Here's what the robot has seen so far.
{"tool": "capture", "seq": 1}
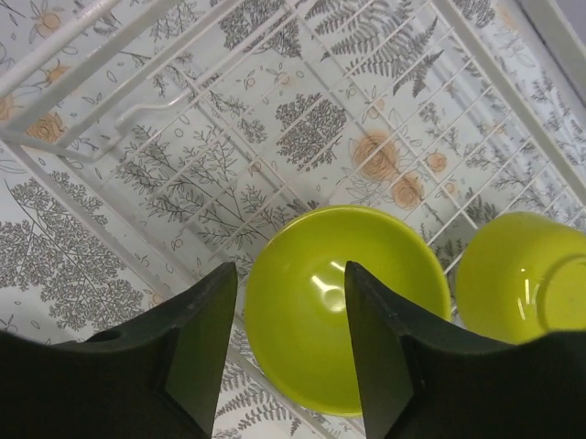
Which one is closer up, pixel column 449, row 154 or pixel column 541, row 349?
I'd say pixel column 541, row 349.
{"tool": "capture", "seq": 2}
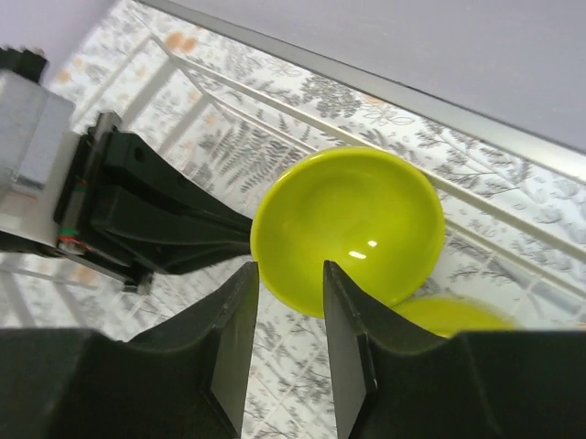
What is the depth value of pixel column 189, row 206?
The camera is 8.3 inches from pixel column 189, row 206.
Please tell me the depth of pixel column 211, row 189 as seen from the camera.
Approximately 16.0 inches.
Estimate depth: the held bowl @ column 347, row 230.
Around 9.5 inches.
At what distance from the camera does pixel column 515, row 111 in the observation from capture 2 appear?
Estimated at 11.8 inches.
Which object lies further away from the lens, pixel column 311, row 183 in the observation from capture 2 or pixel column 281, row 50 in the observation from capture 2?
pixel column 281, row 50 in the observation from capture 2
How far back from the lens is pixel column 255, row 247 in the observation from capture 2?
Close to 8.2 inches.
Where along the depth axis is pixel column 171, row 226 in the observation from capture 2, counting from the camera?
Its depth is about 8.0 inches.
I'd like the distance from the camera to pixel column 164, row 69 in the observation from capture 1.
That's 10.3 inches.
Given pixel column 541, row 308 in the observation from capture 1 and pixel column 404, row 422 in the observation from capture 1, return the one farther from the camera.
Pixel column 541, row 308 in the observation from capture 1 is further away.
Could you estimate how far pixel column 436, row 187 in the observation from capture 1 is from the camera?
It's 12.4 inches away.
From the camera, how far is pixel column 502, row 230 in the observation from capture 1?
That's 10.3 inches.
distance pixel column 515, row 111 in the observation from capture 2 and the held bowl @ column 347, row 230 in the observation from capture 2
Just about 7.5 inches.
